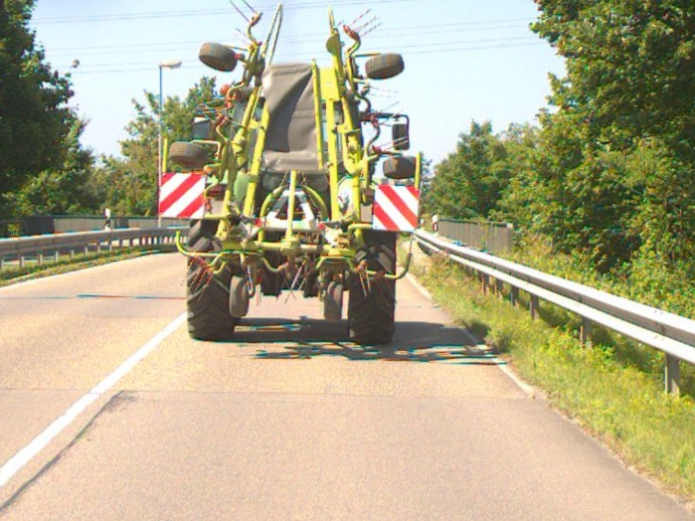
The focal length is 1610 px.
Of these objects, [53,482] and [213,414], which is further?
[213,414]

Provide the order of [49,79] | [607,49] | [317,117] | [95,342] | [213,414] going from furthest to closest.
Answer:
[49,79], [607,49], [95,342], [317,117], [213,414]

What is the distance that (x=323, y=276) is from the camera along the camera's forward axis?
1744 cm

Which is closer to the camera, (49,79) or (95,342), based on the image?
(95,342)

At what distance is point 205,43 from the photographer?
16.0m

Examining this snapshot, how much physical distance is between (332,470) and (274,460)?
0.45 metres

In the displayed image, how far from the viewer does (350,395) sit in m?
13.0

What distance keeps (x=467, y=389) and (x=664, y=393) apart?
187cm

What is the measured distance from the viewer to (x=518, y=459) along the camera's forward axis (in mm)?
9939

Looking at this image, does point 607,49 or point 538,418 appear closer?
point 538,418

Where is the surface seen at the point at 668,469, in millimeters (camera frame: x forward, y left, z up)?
(9365, -1858, -1152)

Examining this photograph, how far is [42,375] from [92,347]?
8.72 feet

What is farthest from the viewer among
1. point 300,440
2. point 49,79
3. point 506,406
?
point 49,79

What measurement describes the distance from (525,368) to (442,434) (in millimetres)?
4199

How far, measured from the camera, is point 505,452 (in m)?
10.2

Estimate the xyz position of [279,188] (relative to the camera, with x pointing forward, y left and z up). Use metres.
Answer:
(16.67, 0.71, 0.71)

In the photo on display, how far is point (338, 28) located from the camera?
1529 centimetres

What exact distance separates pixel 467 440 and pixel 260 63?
6341mm

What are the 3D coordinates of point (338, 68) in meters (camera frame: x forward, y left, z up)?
(15.29, 0.09, 1.76)

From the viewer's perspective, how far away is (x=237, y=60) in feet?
51.7

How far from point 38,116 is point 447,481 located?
42300 millimetres

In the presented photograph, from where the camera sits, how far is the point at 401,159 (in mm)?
15804

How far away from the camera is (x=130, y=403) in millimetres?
12236
